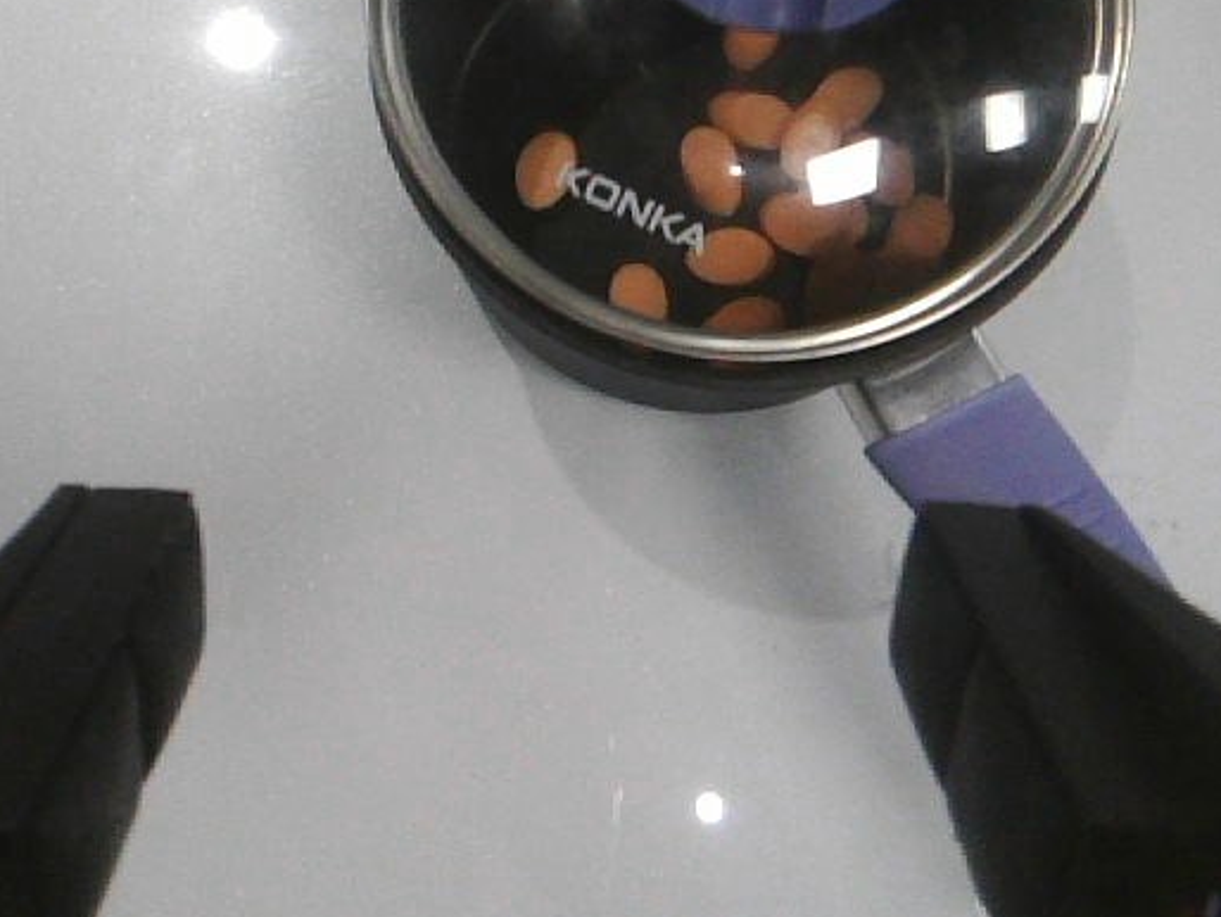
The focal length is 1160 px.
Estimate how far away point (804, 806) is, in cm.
31.4
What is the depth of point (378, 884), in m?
0.31
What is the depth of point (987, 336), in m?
0.34
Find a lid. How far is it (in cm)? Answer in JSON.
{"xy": [716, 191], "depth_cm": 33.2}
